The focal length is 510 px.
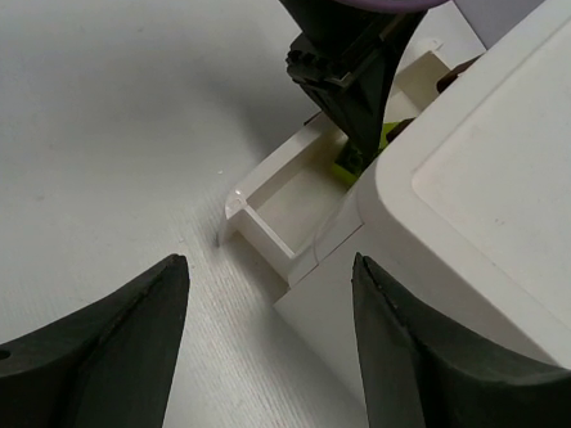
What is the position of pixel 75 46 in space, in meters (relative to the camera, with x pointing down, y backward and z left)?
(-0.157, -0.472, 0.198)

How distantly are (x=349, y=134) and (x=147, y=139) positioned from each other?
18.5cm

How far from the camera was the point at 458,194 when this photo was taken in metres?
0.211

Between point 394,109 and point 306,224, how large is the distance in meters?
0.154

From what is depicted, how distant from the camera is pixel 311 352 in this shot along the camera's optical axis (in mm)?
422

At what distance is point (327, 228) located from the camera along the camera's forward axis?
26.7 centimetres

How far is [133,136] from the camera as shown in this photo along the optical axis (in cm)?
45.4

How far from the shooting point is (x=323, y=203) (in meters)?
0.468

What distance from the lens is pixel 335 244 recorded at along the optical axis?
0.253m

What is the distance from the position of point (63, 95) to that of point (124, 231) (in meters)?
0.141

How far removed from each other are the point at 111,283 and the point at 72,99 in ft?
0.571

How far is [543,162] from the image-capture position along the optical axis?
227 mm

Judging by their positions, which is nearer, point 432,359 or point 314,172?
point 432,359

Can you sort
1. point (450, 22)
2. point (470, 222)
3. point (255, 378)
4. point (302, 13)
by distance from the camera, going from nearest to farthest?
point (470, 222), point (302, 13), point (255, 378), point (450, 22)

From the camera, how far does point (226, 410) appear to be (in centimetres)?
39.4

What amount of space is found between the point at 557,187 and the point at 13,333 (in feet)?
1.248

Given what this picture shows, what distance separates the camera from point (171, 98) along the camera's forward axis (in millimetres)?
474

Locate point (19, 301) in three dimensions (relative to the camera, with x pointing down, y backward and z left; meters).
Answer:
(0.068, -0.391, 0.206)

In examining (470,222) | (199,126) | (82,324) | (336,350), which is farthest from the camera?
(199,126)

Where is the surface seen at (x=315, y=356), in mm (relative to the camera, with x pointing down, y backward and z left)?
(119, -422, -25)

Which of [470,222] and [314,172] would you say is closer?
[470,222]

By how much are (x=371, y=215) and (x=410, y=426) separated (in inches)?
5.06

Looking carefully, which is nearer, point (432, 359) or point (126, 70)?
point (432, 359)
